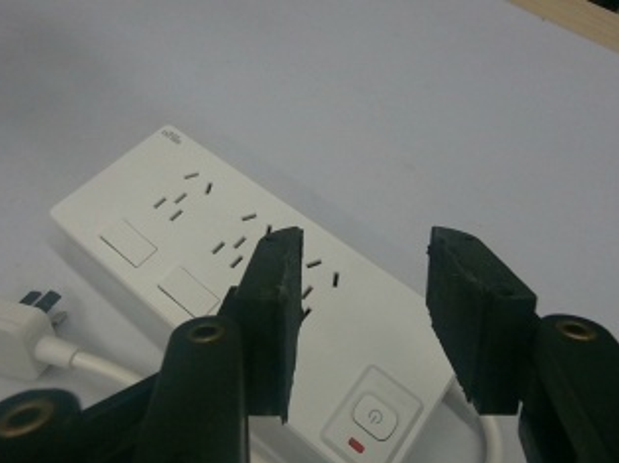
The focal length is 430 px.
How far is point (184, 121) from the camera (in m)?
0.295
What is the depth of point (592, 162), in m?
0.291
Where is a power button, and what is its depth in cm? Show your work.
Pixel: (373, 416)
Edges: (358, 402), (393, 433)
Apparent span = sqrt((393 - 358)^2 + (433 - 402)^2) = 47 px
Real span: about 1.9 cm
Depth = focal length * real span / apparent span = 430 * 1.9 / 47 = 17.4 cm
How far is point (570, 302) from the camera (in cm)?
23.8
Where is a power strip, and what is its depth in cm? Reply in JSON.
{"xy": [168, 219], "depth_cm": 22.5}
